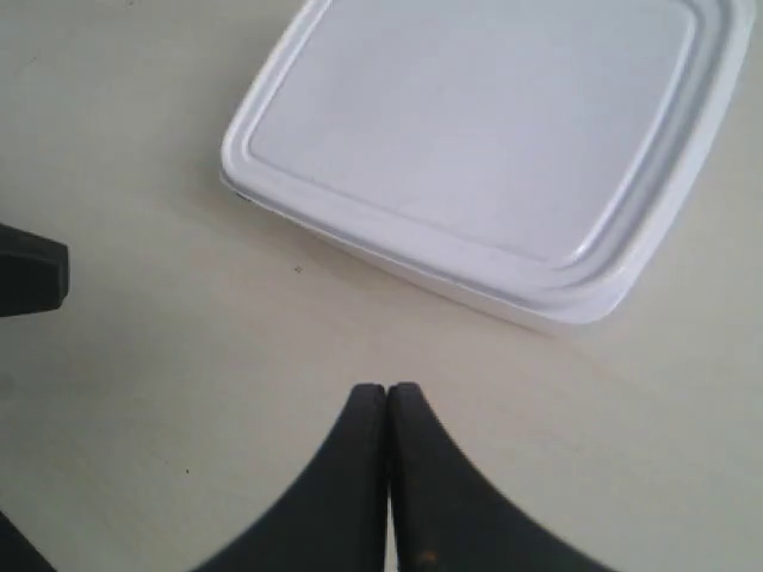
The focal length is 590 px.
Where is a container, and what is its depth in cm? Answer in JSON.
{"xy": [477, 132], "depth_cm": 28.4}
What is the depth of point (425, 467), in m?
0.084
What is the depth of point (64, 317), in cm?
37.5
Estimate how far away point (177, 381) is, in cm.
31.7
